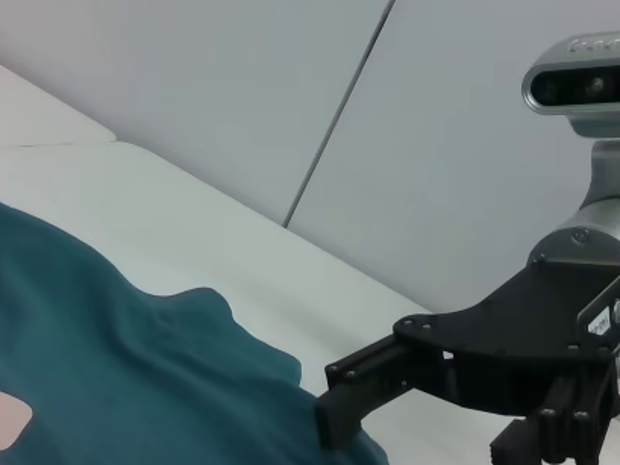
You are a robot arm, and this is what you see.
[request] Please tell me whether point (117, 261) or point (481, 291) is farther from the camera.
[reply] Point (481, 291)
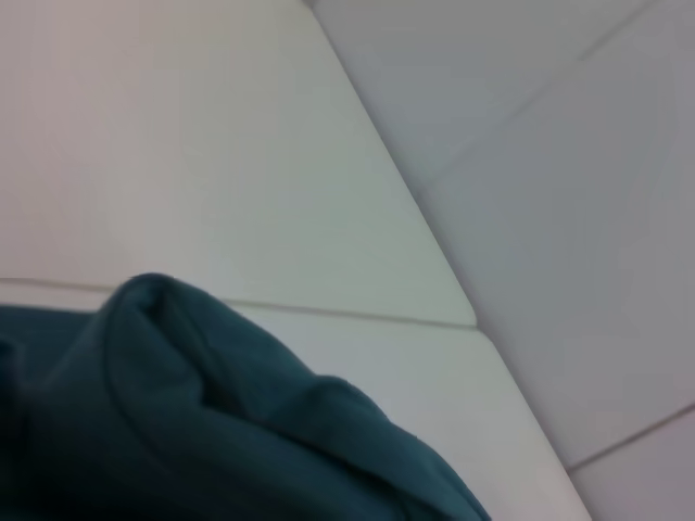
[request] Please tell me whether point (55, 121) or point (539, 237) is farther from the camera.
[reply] Point (539, 237)
